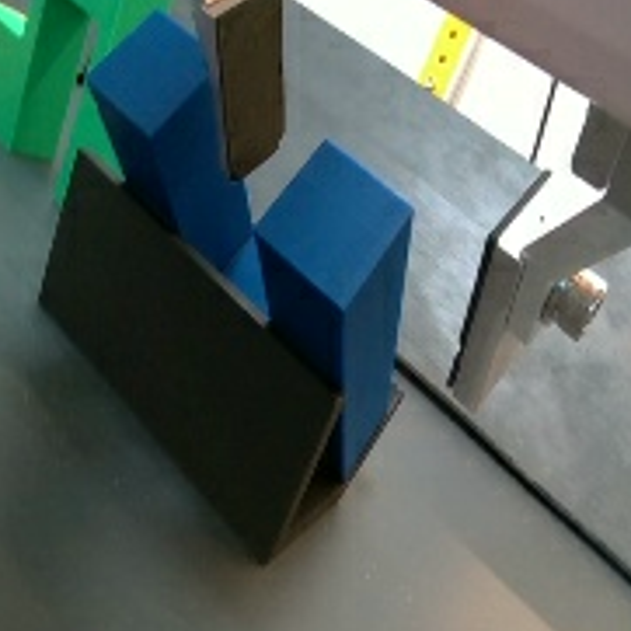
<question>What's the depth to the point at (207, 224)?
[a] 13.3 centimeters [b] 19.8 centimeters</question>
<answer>b</answer>
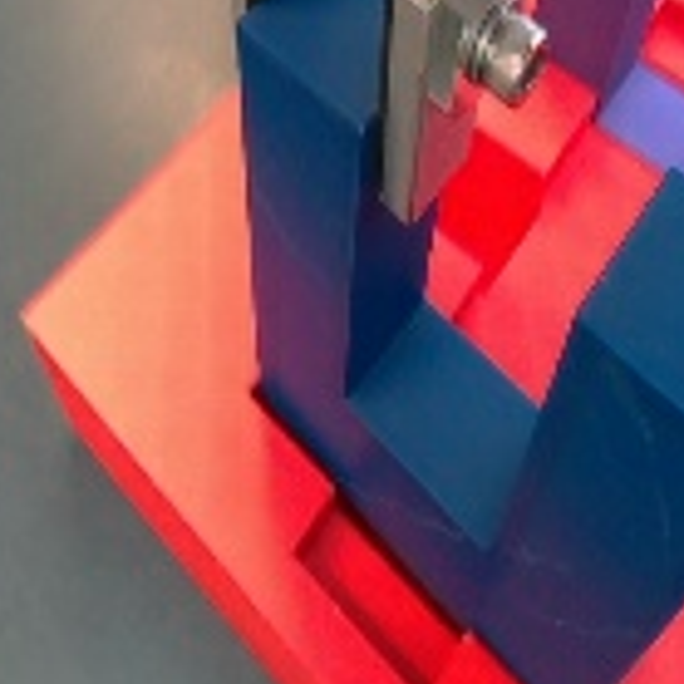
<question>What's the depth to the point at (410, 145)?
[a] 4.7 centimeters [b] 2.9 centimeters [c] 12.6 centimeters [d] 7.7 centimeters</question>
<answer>c</answer>
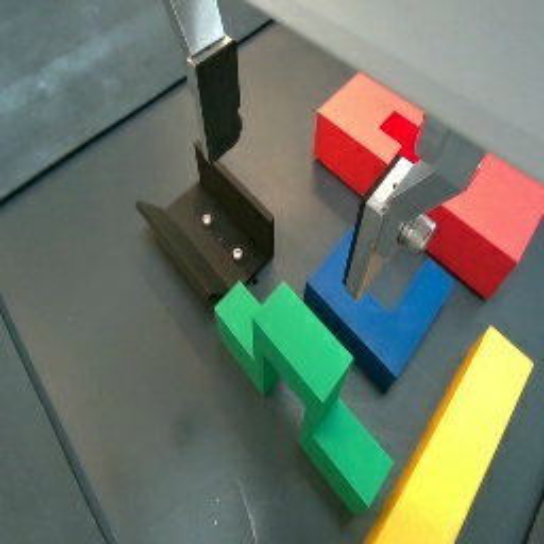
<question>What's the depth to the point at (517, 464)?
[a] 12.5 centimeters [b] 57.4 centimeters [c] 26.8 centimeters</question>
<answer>c</answer>
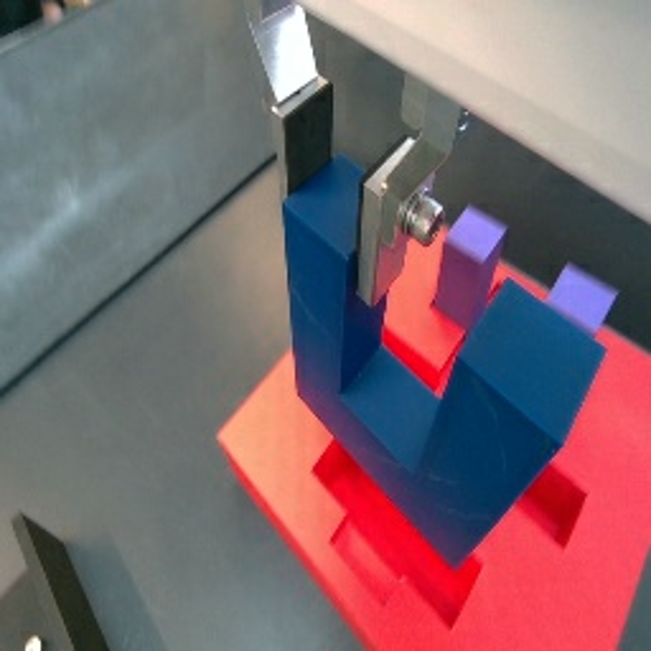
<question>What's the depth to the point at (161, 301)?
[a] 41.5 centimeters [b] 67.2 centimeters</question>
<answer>a</answer>
